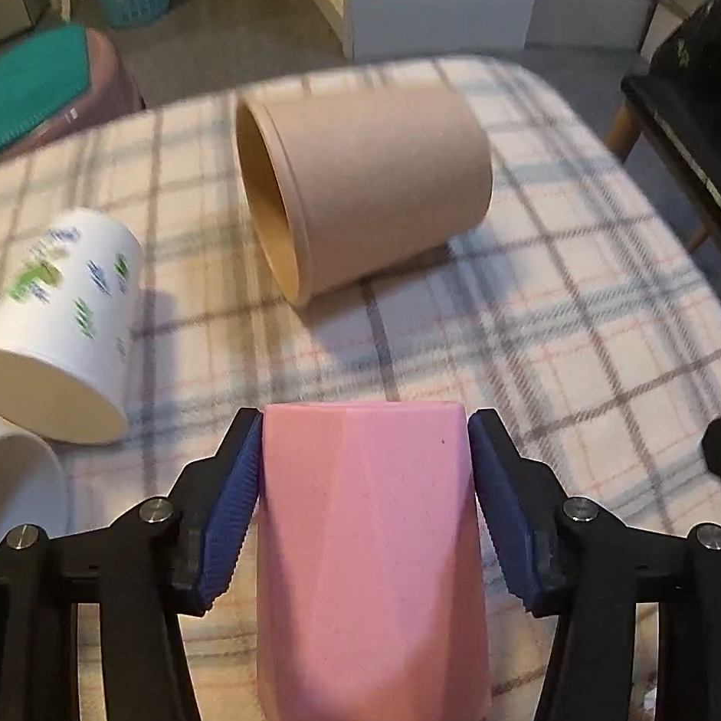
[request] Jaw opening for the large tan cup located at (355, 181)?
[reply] 72 millimeters
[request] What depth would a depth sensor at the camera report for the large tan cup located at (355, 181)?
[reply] 157 millimeters
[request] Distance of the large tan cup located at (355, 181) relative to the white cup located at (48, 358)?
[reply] 117 millimeters
